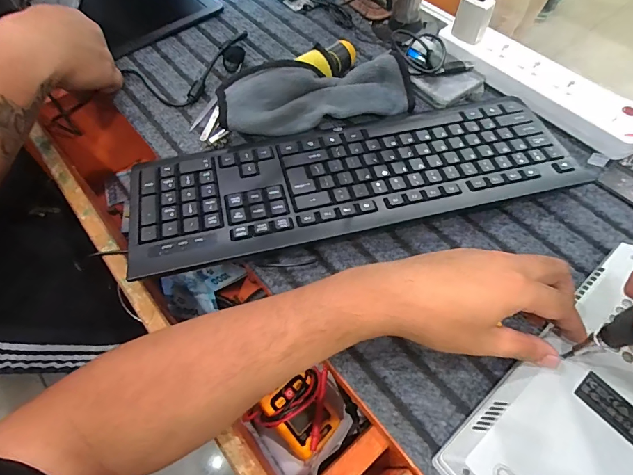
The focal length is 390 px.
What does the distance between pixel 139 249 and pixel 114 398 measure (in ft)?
0.458

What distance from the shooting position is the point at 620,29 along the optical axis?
199.5cm

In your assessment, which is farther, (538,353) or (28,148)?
(28,148)

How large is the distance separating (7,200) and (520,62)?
0.628 m

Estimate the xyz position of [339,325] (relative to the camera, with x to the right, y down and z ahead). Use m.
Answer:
(0.015, 0.058, 0.256)

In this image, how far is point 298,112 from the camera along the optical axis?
434 mm

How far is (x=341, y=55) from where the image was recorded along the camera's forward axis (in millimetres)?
467

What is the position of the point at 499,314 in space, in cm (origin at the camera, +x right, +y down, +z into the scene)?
(11.7, 4.9, 25.1)

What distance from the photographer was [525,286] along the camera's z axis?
248 mm

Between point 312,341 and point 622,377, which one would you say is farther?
point 622,377

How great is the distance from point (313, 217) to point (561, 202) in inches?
10.10

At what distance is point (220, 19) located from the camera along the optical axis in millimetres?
558

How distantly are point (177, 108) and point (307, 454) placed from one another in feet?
1.357

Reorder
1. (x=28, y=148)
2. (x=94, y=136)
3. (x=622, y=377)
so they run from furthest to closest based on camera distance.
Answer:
(x=94, y=136), (x=28, y=148), (x=622, y=377)

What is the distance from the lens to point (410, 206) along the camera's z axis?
36.6 centimetres

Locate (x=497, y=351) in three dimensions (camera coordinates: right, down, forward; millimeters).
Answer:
(123, 77, 266)

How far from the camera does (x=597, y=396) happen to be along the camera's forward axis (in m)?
0.281

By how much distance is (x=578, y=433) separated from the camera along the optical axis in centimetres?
26.9

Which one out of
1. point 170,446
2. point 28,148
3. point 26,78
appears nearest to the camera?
point 170,446

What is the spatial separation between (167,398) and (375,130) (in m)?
0.327

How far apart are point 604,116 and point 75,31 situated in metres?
0.551

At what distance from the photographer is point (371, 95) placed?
44.2 cm

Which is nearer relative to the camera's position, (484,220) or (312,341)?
(312,341)
